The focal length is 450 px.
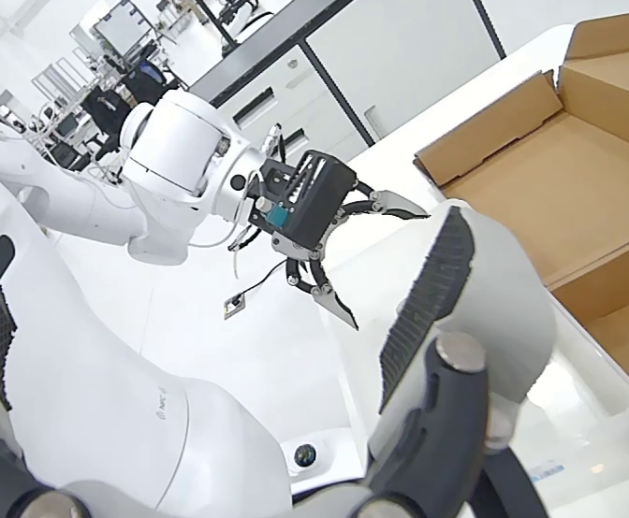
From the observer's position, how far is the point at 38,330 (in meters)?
0.349

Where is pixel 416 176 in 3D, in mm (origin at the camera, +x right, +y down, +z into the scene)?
(162, -138, 795)

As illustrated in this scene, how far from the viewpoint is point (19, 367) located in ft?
1.058

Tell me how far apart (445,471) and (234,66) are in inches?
44.59

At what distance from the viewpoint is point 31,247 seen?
0.377 metres

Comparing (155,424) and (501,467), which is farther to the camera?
(155,424)

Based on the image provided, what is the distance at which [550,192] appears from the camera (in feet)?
2.026

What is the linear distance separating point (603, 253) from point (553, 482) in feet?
0.675

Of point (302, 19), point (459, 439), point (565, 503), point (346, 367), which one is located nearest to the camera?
point (459, 439)

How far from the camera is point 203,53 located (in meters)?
4.311

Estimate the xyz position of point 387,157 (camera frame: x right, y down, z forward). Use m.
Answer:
(0.129, -0.191, 0.883)

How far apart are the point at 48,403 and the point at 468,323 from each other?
37.1cm

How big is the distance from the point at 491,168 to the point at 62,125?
4135 mm

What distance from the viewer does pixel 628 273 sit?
45.9 centimetres

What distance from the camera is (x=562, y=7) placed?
7.275 ft

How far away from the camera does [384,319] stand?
63.1 cm

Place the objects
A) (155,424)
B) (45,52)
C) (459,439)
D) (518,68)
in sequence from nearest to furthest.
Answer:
(459,439) < (155,424) < (518,68) < (45,52)

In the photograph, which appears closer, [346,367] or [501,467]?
[501,467]

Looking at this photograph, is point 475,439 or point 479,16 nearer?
point 475,439

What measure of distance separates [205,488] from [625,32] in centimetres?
80.7

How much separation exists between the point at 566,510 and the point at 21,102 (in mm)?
6589

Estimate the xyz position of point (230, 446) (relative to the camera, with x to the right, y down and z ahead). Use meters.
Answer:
(-0.099, 0.213, 0.506)

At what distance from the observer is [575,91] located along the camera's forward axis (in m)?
0.662
